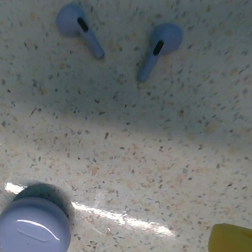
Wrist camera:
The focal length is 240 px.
The z-distance from the camera to the purple case at 33,233 is 14.7 cm.
To center on the purple case at 33,233, the arm must translate left.
